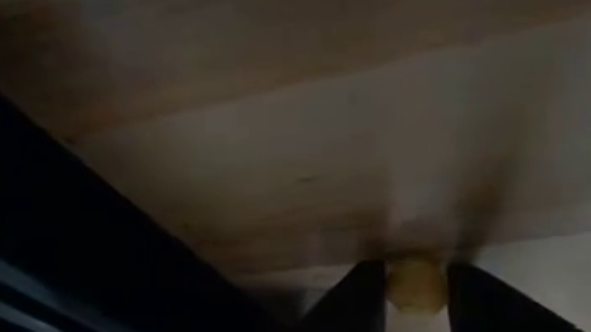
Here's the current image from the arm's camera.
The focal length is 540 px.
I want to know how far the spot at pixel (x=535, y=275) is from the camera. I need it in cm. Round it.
10 cm

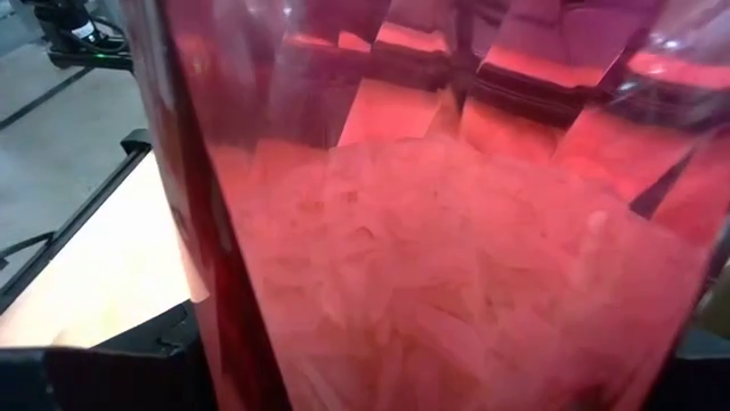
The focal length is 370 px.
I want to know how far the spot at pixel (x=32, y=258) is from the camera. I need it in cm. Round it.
33 cm

